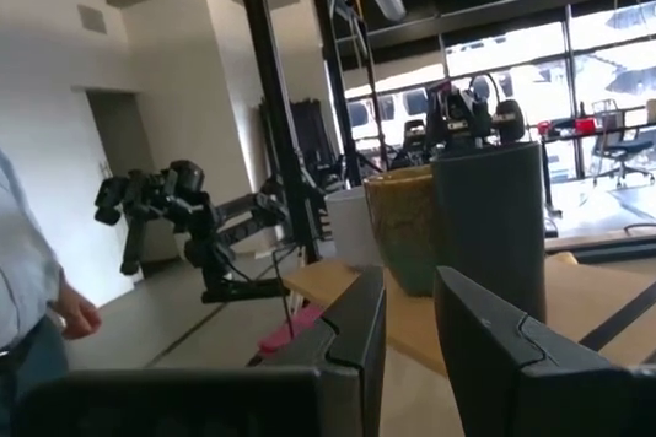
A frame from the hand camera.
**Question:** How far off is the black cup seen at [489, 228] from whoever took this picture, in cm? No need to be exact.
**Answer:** 26 cm

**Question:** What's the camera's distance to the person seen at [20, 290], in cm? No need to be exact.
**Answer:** 61 cm

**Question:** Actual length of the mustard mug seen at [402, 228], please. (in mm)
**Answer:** 124 mm

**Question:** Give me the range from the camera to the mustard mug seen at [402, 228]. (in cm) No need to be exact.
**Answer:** 34 cm

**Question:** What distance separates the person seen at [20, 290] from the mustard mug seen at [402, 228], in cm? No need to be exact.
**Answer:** 65 cm

